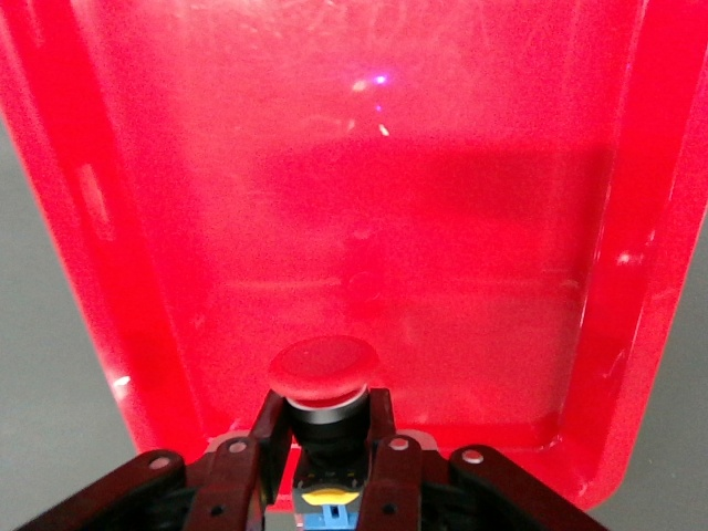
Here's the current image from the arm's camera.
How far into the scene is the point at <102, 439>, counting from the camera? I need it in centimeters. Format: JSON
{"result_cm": 28.2}

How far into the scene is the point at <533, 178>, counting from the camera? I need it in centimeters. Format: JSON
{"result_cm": 18.7}

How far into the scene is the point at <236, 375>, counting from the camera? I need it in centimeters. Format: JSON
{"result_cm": 24.7}

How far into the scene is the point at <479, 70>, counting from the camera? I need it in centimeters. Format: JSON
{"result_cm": 17.0}

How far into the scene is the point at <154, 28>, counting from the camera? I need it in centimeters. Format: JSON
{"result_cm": 17.2}

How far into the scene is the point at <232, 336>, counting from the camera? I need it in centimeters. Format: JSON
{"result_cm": 23.5}

